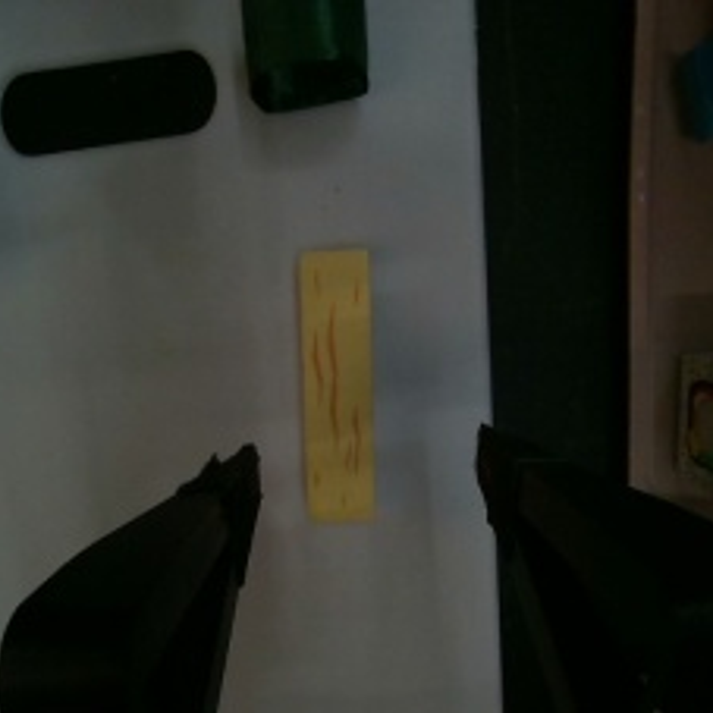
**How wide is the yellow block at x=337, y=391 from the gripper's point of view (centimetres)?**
2.8 centimetres or so.

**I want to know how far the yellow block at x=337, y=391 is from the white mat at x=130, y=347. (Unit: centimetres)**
About 8.6 centimetres, straight-line.

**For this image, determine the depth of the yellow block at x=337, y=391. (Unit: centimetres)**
The yellow block at x=337, y=391 sits about 20.0 centimetres away.

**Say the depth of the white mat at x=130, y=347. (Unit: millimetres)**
I'd say 201 millimetres.

